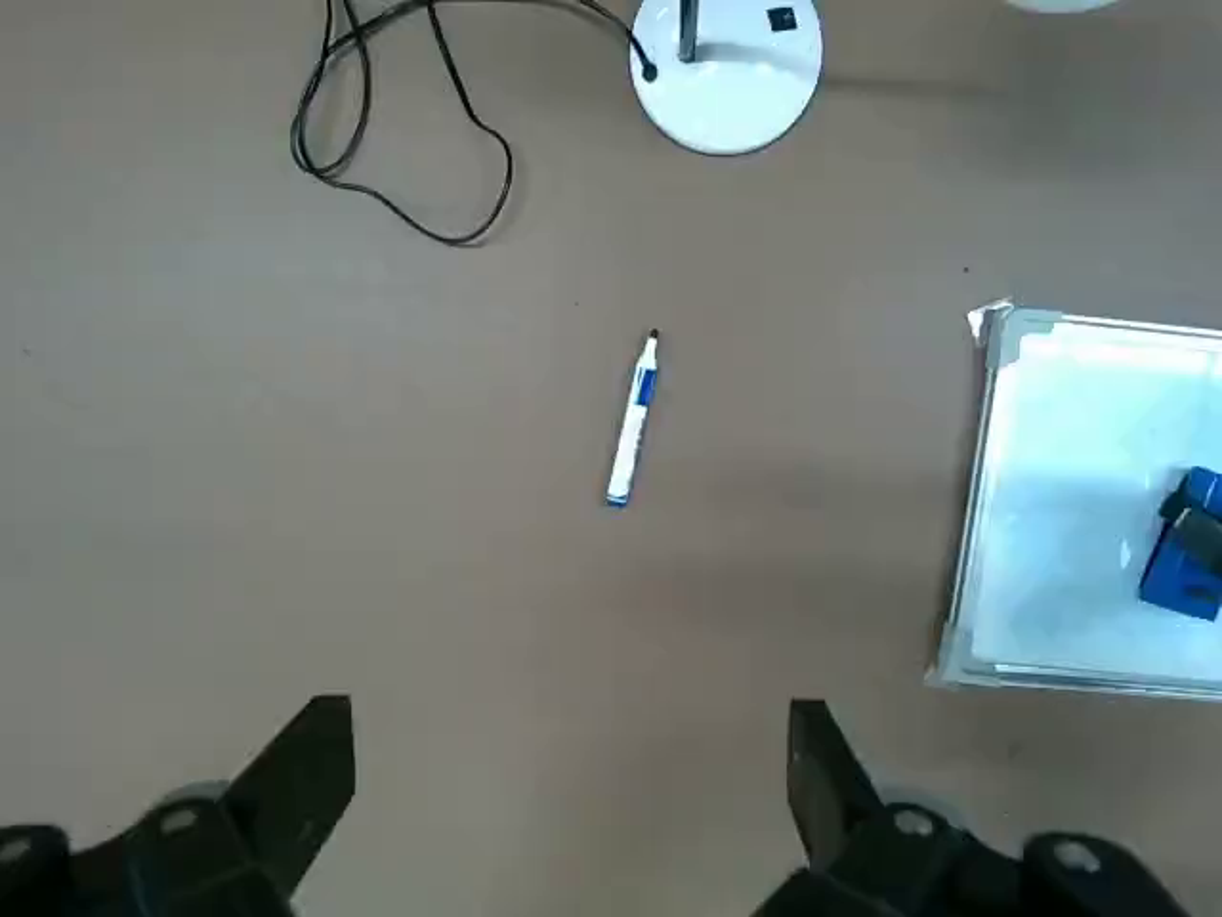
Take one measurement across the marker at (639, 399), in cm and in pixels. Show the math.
True size ≈ 13.7 cm
Endpoints: (615, 506), (655, 329)
Apparent size = √((655 - 615)² + (506 - 329)²) = 181 px
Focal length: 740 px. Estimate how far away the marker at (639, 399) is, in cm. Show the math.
Distance from the camera = focal length · true size / apparent size = 740 · 13.7 / 181 = 56.0 cm
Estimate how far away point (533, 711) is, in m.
0.591
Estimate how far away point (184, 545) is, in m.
0.571
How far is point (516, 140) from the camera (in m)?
0.543
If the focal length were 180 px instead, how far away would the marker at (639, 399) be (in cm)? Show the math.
Distance from the camera = focal length · true size / apparent size = 180 · 13.7 / 181 = 13.6 cm
